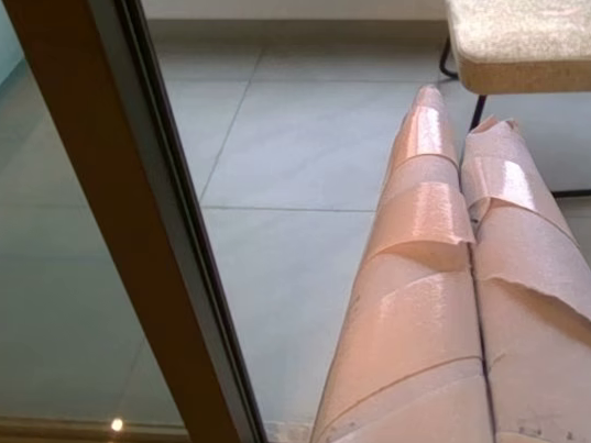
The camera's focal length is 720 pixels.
Input: Range to point (175,74)? Tell me briefly.
Output: Around 2.38 metres.
Input: Work out how far point (269,386) is from the camera's viewpoint. Tell me briefly.
Output: Around 1.48 metres.
Input: how far away is point (222,297) from the camera in this shot
Tell me briefly.
Output: Roughly 1.06 metres from the viewpoint.
Input: Estimate depth: point (457,87). Tell me briefly.
Output: 2.13 metres from the camera.
Input: How far into the scene is point (215,161), counting from the camera? Tell me briefly.
Output: That's 2.05 metres.
Input: What depth would a depth sensor at the camera report for point (441,6)? Tell me briefly.
Output: Somewhere near 2.29 metres.
Input: depth of point (548,108)
Tell me briefly.
Output: I'd say 1.99 metres.
